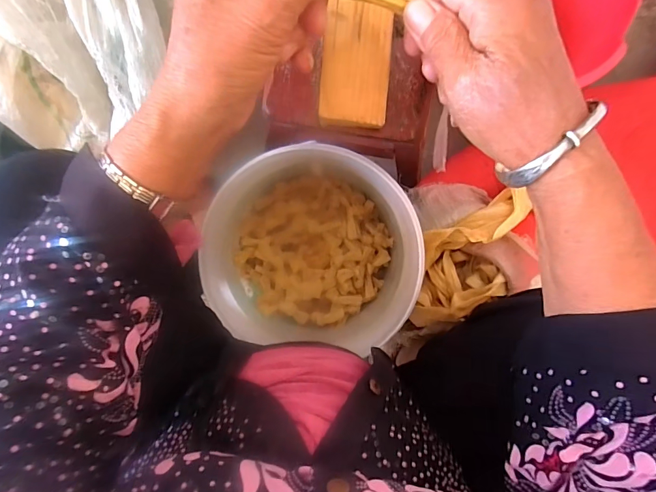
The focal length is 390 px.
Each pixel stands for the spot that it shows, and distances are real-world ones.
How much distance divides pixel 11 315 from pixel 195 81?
0.509ft

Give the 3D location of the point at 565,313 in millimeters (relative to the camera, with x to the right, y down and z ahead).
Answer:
(136, 39, 230)

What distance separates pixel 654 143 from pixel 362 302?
447 millimetres

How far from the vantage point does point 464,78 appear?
0.633 feet

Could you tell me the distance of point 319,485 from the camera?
0.209 m

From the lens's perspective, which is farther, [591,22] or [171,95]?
[591,22]

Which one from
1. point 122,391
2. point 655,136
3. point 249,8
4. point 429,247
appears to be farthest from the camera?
point 655,136

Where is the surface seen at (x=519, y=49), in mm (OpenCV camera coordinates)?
(87, -90, 184)

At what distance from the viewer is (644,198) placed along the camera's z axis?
1.851 ft

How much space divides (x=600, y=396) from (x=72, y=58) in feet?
1.755

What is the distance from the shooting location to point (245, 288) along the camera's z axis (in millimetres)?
586

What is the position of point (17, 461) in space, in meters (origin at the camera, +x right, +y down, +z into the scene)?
(-0.147, 0.102, 0.178)

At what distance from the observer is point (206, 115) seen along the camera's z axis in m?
0.198

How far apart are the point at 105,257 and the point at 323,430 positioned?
186mm

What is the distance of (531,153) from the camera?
0.196m

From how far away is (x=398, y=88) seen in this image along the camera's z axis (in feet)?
0.918

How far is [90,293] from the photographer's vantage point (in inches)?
8.17

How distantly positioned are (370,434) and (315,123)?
22.7cm

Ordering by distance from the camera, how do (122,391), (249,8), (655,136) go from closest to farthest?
(249,8) < (122,391) < (655,136)

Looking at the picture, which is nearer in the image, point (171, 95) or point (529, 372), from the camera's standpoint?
point (171, 95)

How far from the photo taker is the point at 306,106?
28.0cm

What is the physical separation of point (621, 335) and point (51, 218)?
11.92 inches

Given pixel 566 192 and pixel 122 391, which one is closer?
pixel 566 192
